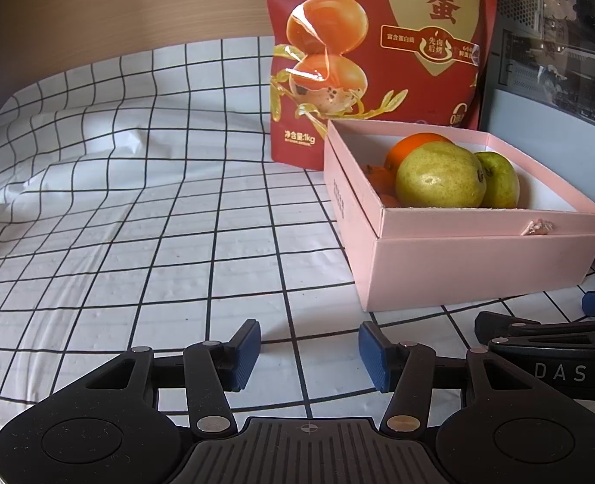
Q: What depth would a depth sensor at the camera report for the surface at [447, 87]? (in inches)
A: approximately 11.5 inches
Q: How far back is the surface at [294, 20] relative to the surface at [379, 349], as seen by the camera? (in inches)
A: approximately 6.9 inches
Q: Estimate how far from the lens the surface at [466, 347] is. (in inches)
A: approximately 6.1 inches
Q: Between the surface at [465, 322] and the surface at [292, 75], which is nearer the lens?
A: the surface at [465, 322]
